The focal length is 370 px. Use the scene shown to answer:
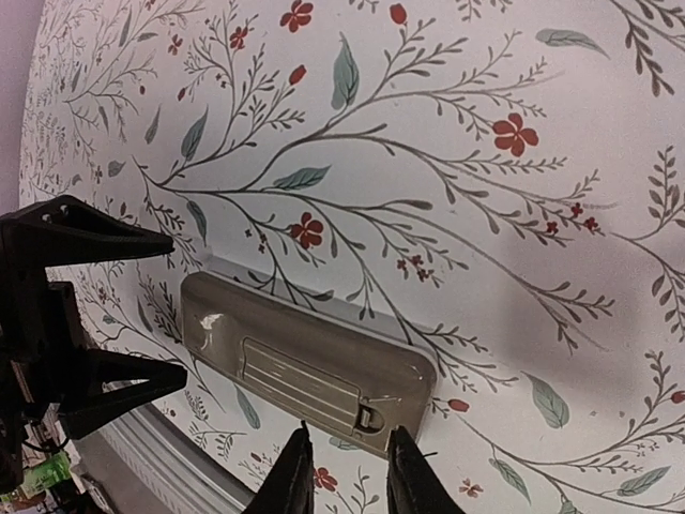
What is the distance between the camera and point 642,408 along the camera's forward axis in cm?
9.2

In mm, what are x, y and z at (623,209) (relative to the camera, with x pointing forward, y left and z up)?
(90, -87, 14)

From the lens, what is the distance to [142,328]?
238 millimetres

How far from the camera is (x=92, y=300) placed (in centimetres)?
28.7

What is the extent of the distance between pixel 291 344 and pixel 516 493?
11.5 centimetres

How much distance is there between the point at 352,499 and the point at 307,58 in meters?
0.21

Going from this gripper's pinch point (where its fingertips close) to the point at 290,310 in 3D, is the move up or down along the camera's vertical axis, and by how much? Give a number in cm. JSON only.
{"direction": "up", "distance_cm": 3.0}

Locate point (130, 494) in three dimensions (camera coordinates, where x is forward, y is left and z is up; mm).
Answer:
(371, 297, -333)

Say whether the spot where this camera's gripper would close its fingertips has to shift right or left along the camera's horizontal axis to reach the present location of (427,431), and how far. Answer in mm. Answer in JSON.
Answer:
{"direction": "right", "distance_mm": 33}

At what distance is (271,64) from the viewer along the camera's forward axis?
0.15 m

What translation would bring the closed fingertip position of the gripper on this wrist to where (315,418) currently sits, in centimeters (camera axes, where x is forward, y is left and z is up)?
(4.1, 1.3, -1.2)

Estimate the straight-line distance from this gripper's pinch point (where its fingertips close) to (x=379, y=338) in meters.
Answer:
0.05

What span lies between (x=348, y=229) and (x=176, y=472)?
28.5cm

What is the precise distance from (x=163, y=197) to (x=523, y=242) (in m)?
0.19

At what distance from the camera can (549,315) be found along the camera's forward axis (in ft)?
0.35

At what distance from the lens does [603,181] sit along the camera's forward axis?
3.64 inches

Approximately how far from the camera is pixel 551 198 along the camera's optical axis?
102 mm

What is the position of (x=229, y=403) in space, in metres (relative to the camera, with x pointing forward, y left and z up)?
(0.198, 0.068, -0.088)

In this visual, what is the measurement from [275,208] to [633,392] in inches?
6.31

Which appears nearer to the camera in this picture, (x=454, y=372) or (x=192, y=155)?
(x=454, y=372)

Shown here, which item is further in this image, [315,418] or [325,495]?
[325,495]

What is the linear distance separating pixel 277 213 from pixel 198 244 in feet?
0.20

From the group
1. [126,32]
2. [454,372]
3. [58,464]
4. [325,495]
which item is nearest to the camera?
[454,372]

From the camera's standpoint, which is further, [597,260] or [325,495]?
[325,495]

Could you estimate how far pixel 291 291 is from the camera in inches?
6.27

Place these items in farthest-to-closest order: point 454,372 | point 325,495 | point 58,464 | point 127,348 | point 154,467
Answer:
point 58,464, point 154,467, point 127,348, point 325,495, point 454,372

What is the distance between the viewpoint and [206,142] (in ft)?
0.57
